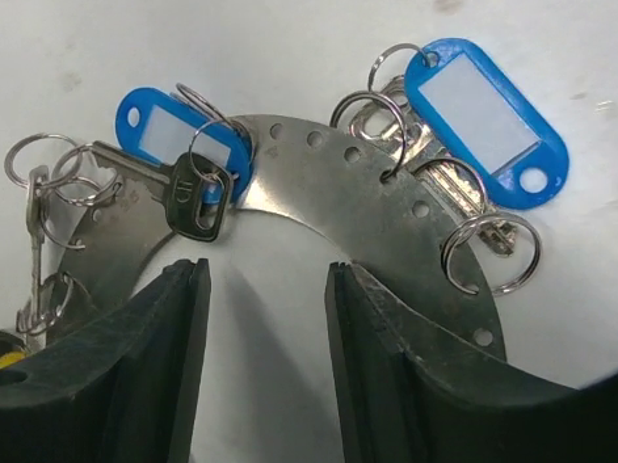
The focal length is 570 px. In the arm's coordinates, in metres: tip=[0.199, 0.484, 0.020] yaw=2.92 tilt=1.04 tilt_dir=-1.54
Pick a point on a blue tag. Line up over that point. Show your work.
Blue tag: at (466, 100)
Going straight down, the gripper lands at: (284, 273)
Gap right in the image ≈ 0.051 m
Gap up in the image ≈ 0.044 m
Image right, in the arm's axes = (cos(yaw), sin(yaw)) = (cos(2.92), sin(2.92)) = (-0.976, 0.220)
Image up, in the arm's axes = (-sin(yaw), cos(yaw)) = (-0.220, -0.976)
Move = gap right * image right + gap up * image up = 0.051 * (-0.976, 0.220) + 0.044 * (-0.220, -0.976) = (-0.059, -0.032) m
Target = tip + move = (0.199, 0.484) + (-0.059, -0.032) = (0.140, 0.452) m
Distance to move = sqrt((-0.059)^2 + (-0.032)^2) = 0.067 m
Lined up to begin with (within 0.02 m)? 0.067 >= 0.02, so no
